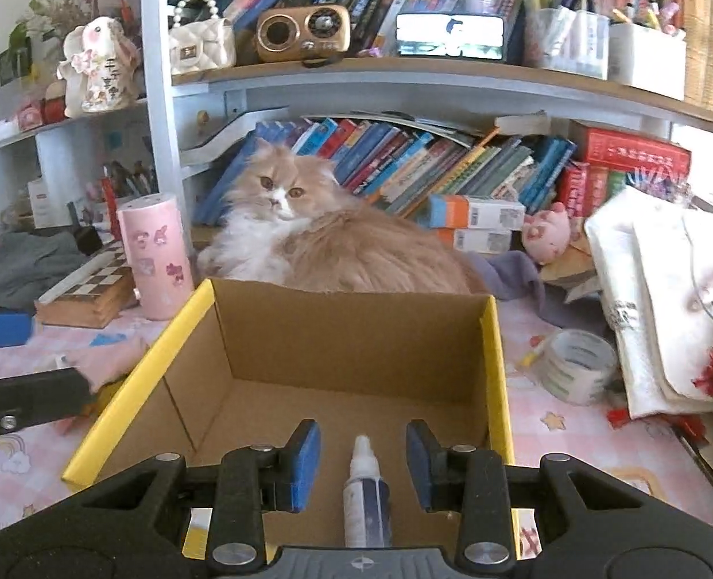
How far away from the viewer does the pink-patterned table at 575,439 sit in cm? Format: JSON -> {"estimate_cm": 34.7}
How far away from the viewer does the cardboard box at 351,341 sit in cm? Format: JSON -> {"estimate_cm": 35.8}
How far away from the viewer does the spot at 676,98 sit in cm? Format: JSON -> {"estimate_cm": 44.6}
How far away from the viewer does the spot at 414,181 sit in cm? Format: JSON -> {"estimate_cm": 67.0}
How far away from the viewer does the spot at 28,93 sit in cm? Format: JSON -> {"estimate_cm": 69.5}
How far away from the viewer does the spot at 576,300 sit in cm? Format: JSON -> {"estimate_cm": 53.7}
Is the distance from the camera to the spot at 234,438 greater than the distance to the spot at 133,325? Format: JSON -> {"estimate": false}
